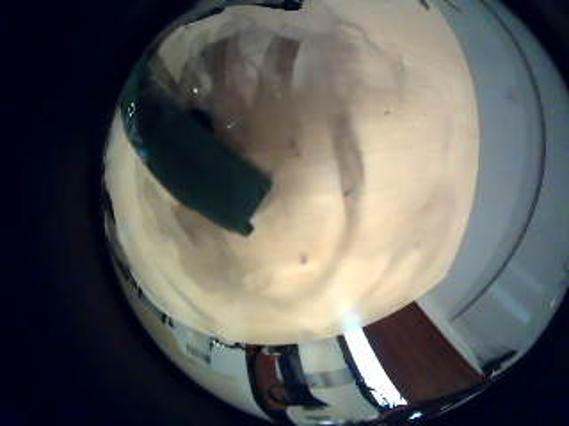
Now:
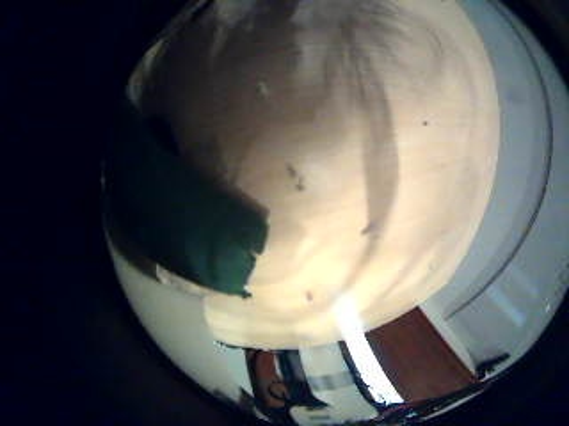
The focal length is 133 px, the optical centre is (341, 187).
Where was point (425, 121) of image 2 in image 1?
[388, 111]
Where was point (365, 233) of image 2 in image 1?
[347, 194]
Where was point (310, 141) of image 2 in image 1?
[304, 123]
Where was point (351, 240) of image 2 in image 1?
[336, 199]
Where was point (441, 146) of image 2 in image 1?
[407, 129]
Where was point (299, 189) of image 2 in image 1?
[297, 154]
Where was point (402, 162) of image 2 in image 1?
[371, 139]
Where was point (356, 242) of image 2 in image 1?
[340, 201]
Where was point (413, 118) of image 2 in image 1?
[377, 107]
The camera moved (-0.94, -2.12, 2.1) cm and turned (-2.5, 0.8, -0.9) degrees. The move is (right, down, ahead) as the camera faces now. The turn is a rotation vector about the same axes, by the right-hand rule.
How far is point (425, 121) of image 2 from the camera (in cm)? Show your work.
Same point in image 1: (388, 111)
Lens distortion: too large to triangulate
Depth by eye ≈ 5.2 cm
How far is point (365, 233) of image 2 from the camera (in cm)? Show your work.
Same point in image 1: (347, 194)
Lens distortion: small
With the camera's turn undone = (347, 194) rotated by (2.5, -0.8, 0.9) degrees = (345, 188)
Parallax in y = 188 − 233 = -45 px
Pixels from centre = 188 − 187 = 1 px
Depth = (focal length × move down − pixels from centre × move ahead) ÷ parallax = (133 × (-2.12) − 1 × 2.1) ÷ (-45) = (-281.96 − 2.1) ÷ (-45) = -284.06 ÷ (-45) = 6.3 cm
